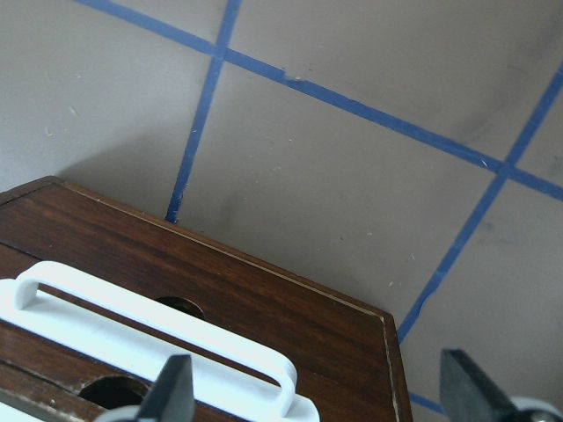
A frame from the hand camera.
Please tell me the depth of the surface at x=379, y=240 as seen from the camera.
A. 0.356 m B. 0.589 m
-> A.
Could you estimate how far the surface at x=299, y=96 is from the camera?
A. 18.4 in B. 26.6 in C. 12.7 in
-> C.
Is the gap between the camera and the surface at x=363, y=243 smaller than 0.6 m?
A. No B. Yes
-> B.
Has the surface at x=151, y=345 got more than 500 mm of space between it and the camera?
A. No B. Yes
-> A.
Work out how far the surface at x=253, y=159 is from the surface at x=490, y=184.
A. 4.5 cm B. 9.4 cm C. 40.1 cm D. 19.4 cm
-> D.
